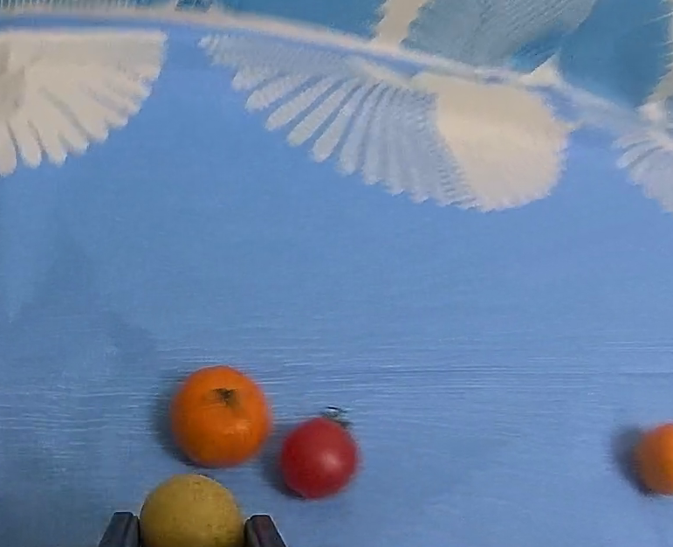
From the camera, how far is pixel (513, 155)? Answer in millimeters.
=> Close to 430 mm.
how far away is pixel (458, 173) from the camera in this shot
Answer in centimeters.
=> Roughly 39.7 cm from the viewpoint.
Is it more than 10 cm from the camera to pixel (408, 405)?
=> yes
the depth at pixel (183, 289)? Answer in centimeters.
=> Its depth is about 28.3 cm.
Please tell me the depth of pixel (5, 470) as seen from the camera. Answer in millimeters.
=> It's about 210 mm away.
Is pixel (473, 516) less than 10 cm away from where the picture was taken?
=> no
